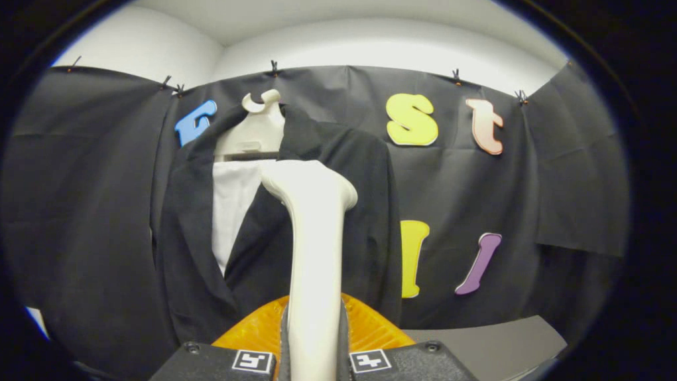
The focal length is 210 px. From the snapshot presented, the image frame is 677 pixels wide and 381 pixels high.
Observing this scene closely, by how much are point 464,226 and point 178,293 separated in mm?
829

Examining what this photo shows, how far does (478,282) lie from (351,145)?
0.810 meters

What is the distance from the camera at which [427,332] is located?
388mm

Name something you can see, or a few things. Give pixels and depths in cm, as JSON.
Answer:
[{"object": "garment steamer", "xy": [315, 279], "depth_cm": 10.8}]

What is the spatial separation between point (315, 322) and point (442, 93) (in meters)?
0.939

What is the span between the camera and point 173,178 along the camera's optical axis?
10.47 inches

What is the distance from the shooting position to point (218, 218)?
0.902ft

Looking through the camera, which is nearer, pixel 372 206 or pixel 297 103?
pixel 372 206

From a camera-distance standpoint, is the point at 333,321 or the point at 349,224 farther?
the point at 349,224

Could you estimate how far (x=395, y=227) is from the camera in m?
0.266

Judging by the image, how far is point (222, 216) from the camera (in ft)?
0.899

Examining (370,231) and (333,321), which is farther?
(370,231)

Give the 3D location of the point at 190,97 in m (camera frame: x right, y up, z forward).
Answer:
(-0.749, 0.597, 0.814)

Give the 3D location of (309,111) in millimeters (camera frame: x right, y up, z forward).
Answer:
(-100, 346, 752)

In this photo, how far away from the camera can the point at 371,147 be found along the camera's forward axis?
0.295 meters

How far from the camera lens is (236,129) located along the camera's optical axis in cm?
31.8

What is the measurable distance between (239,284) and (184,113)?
1.049 meters

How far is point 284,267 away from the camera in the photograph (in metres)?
0.237
